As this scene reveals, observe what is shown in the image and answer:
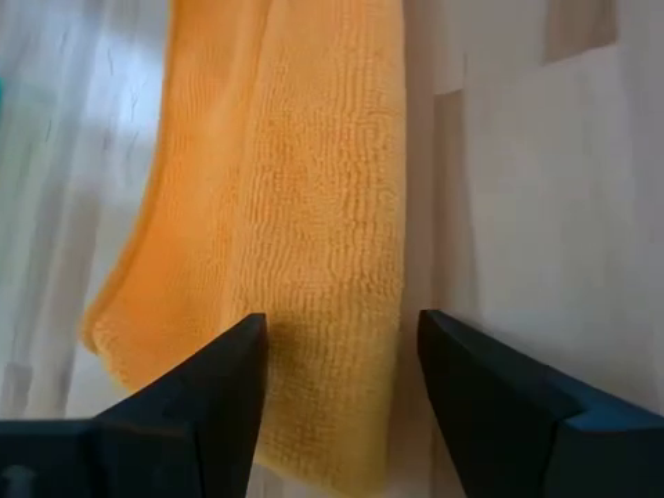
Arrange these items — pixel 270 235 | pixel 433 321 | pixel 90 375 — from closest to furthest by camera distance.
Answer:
pixel 433 321
pixel 270 235
pixel 90 375

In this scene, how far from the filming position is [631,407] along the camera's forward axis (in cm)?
6.4

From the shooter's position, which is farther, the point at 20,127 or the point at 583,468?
the point at 20,127

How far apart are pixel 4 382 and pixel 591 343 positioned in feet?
0.987

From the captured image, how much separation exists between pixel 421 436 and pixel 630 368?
1.86 inches

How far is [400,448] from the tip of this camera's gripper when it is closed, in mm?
34

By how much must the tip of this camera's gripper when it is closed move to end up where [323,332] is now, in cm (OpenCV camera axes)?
(-0.4, 0.0, -0.1)

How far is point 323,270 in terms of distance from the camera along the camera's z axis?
11.2cm

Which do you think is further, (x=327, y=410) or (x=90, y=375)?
(x=90, y=375)

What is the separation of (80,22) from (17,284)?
0.627ft

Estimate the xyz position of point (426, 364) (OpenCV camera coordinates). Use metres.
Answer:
(0.021, 0.026, 0.102)

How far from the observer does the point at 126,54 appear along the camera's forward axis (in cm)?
25.5

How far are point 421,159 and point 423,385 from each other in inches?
2.42

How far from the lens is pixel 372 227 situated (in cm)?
11.1

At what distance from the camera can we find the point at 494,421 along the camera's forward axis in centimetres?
7.4

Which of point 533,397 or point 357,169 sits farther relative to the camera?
point 357,169

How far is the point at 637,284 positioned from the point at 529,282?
0.80 inches

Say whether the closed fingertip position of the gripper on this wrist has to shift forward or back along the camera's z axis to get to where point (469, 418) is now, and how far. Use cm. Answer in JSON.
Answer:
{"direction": "back", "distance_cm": 2.8}

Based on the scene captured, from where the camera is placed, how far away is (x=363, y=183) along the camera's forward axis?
0.374ft

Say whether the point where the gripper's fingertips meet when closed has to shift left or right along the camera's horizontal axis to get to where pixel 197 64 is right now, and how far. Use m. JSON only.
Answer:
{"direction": "left", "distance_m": 0.057}

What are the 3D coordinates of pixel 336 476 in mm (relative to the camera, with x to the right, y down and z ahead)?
(1, 54, 105)

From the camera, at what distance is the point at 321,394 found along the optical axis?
0.351 ft

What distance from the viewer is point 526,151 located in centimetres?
11.5

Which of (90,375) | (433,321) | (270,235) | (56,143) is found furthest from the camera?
(56,143)

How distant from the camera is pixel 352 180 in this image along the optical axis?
11.5 centimetres

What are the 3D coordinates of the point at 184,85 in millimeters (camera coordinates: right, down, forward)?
(-61, -68, 181)

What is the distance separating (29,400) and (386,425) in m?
0.220
